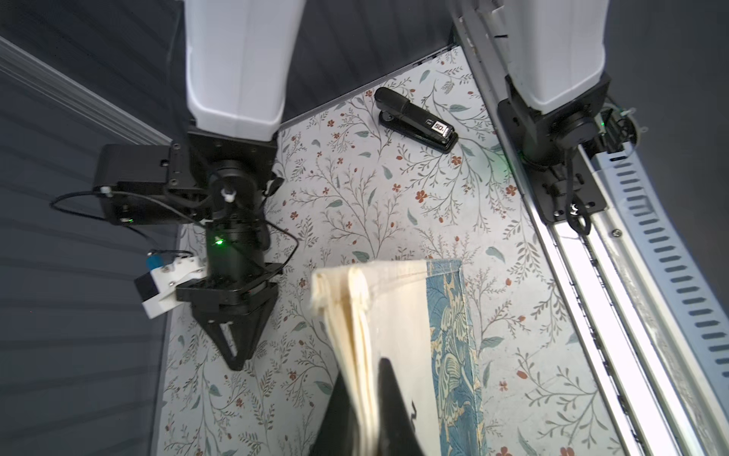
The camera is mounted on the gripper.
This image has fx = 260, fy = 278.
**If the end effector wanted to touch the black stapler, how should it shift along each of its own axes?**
Estimate: 8.4 cm right, 4.5 cm up and 38.0 cm forward.

